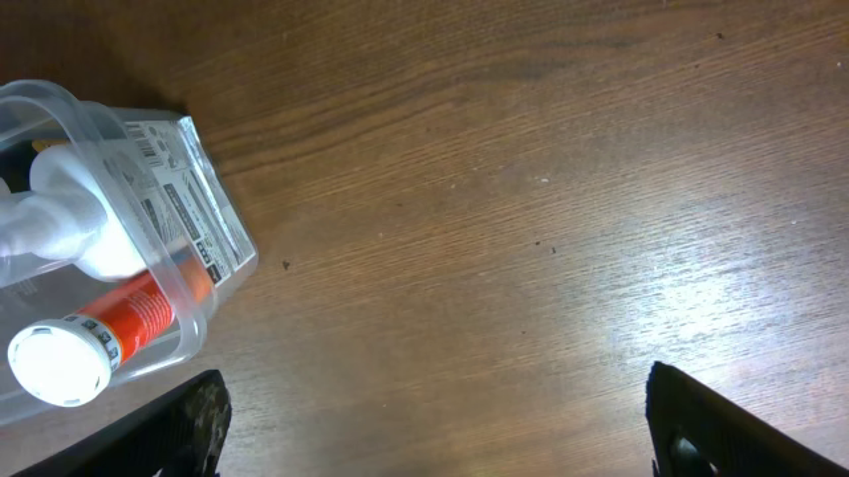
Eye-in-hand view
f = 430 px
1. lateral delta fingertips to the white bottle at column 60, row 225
Around 6 inches left.
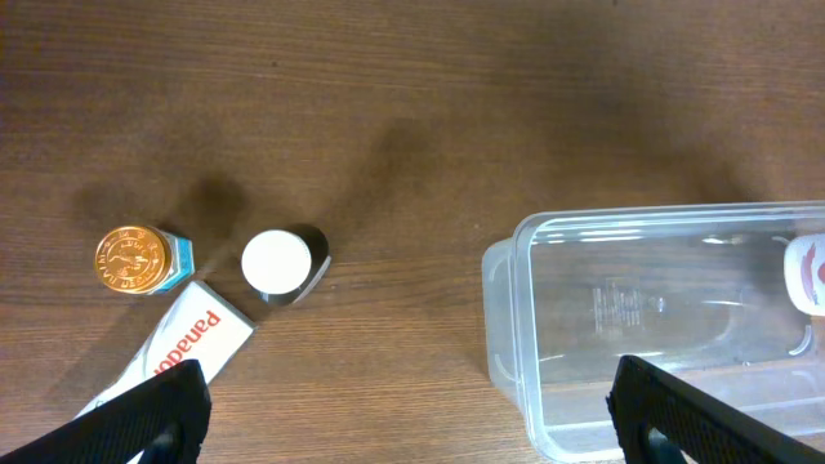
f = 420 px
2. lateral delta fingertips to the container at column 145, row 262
Around 6 inches left.
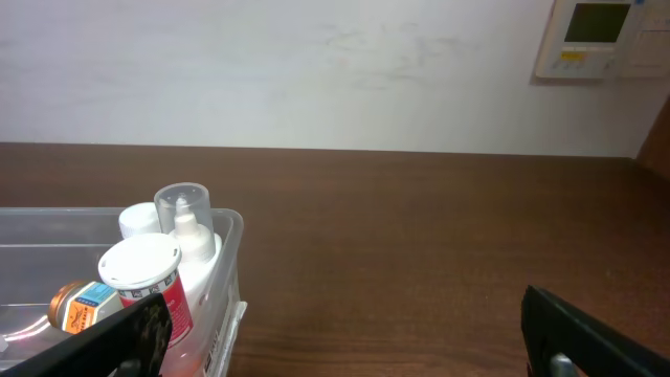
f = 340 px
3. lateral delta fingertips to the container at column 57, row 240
Around 9 inches left.
